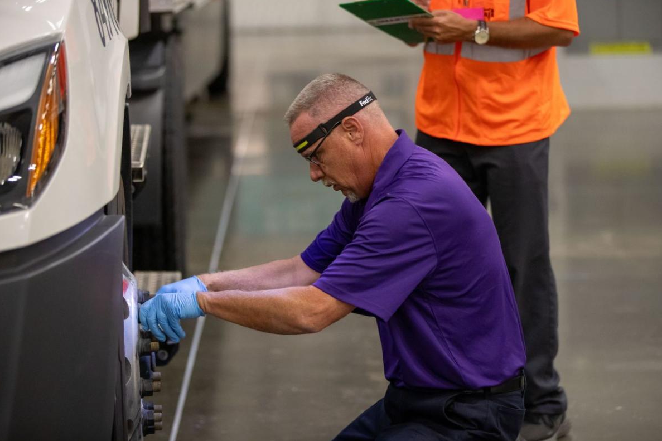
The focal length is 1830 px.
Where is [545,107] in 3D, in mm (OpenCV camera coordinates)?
(726, -381, 6183)

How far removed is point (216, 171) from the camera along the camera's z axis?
14891 millimetres

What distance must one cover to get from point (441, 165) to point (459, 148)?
1.79 metres

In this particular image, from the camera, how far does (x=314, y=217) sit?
1206 cm

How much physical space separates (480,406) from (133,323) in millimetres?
886

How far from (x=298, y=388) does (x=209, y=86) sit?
15284mm

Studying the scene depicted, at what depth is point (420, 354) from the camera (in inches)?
178

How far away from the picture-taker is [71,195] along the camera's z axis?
3.35 meters

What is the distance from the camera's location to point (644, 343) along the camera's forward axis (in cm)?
795

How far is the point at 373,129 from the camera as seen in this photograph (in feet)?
14.9

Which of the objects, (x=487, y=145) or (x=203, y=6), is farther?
(x=203, y=6)

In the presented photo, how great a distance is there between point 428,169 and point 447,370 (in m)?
0.49

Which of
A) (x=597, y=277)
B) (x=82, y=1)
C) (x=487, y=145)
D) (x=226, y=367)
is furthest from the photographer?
(x=597, y=277)

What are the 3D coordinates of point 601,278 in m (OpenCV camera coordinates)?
(1.42, 0.30, 9.60)

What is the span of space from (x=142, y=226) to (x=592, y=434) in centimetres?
237

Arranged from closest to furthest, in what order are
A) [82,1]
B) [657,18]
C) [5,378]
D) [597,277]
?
[5,378], [82,1], [597,277], [657,18]

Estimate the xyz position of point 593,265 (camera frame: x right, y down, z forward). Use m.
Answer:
(1.44, 0.25, 10.04)

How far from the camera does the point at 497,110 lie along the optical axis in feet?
20.0

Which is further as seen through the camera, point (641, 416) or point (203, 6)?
point (203, 6)

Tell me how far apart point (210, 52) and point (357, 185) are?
484 inches

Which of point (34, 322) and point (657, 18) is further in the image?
point (657, 18)

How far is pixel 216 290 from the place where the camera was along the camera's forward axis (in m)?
5.01

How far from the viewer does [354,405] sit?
6.86 metres
